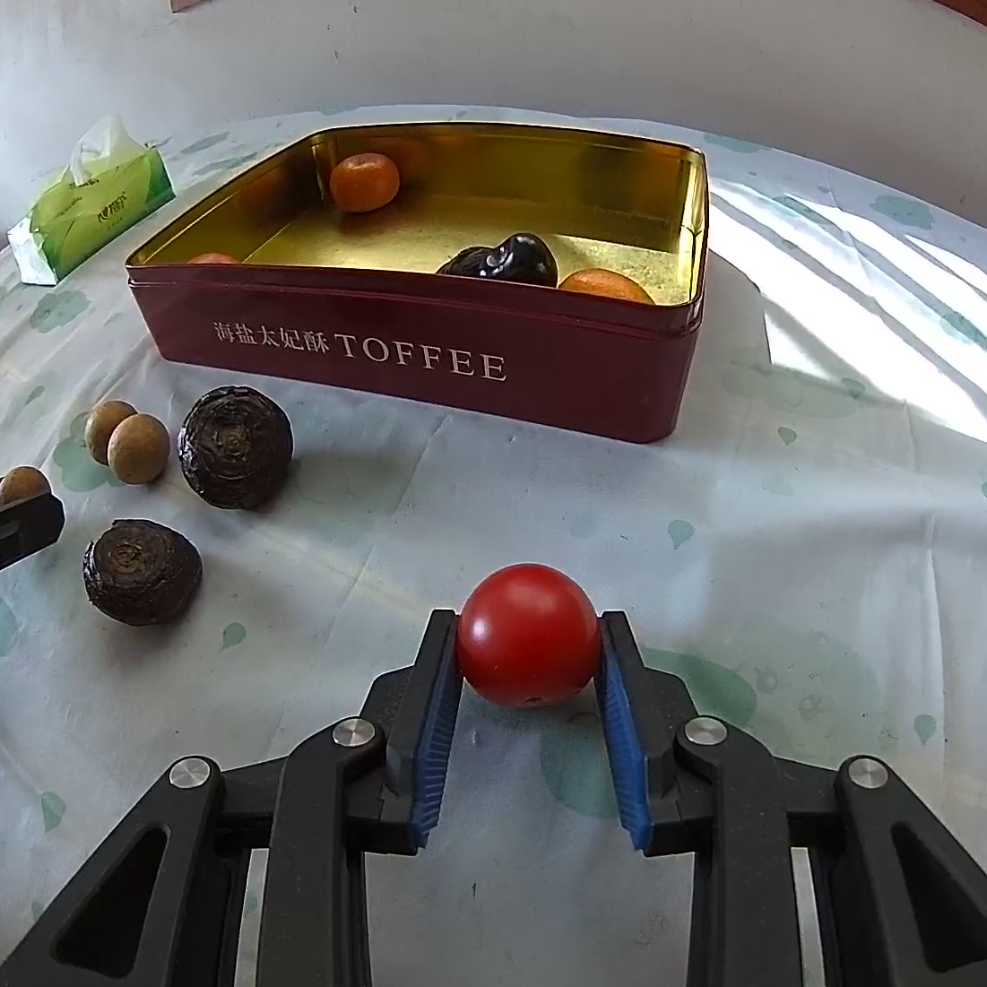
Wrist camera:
Not the length, the width: how wide is the red cherry tomato at (527, 640)?
Answer: I'd estimate 2.8 centimeters.
Please compare the cloth and the red cherry tomato at (527, 640) and say which is nearer to the camera.
Answer: Going with the red cherry tomato.
What's the as-the-crow-flies distance from the red cherry tomato at (527, 640) to the dark wrinkled fruit at (233, 446)?
Answer: I get 10.9 centimeters.
